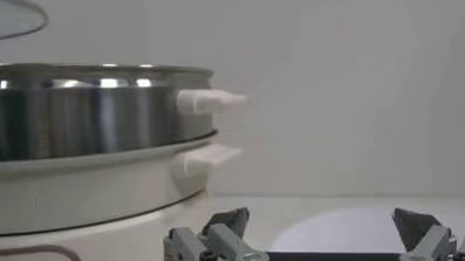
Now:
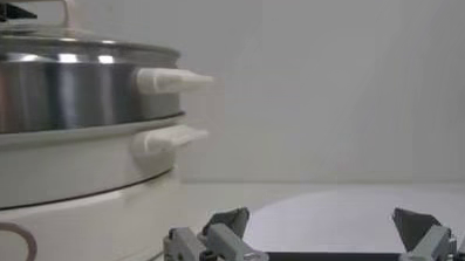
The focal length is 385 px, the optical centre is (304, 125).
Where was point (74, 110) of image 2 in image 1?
[114, 134]
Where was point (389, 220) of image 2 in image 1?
hidden
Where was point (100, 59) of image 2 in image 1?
[138, 82]
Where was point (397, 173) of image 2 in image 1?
[423, 188]
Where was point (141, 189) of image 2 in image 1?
[179, 209]
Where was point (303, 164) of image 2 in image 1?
[328, 178]
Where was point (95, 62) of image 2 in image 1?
[134, 86]
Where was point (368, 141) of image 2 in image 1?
[393, 155]
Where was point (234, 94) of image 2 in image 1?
[260, 108]
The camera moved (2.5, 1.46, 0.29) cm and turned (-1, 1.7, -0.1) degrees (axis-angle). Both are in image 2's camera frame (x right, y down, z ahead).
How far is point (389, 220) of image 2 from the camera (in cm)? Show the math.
Match in image 1: hidden, so can't triangulate
Depth: about 49.1 cm
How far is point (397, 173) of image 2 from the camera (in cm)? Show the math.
Match in image 1: (423, 188)
Lens distortion: small
Without the rotation = (423, 188) rotated by (1, -1.7, 0.1) degrees = (410, 181)
Disparity in x = 410 - 397 = 13 px
Pixels from centre = 410 - 304 = 106 px
Depth = (focal length * move right - pixels from centre * move ahead) / disparity = (385 * 2.5 - 106 * 0.29) / 13 = (962.5 - 30.74) / 13 = 931.76 / 13 = 71.7 cm
